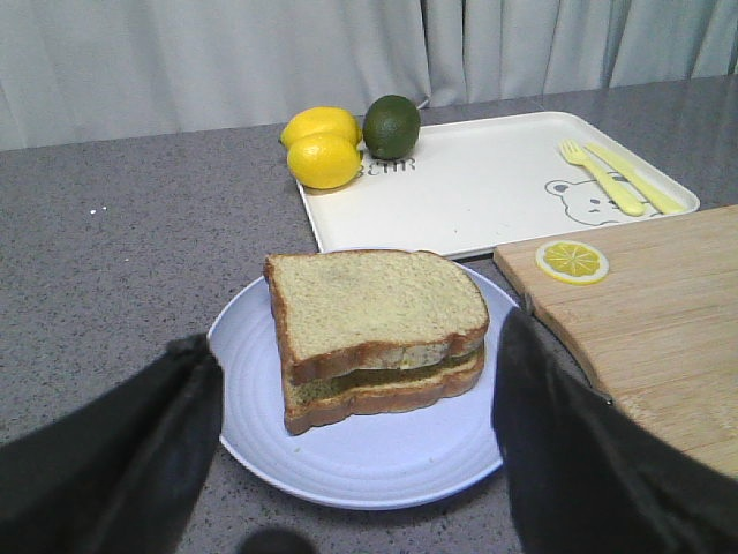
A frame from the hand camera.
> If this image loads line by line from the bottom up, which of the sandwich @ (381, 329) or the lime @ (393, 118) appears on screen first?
the sandwich
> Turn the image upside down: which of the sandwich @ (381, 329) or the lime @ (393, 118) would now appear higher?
the sandwich
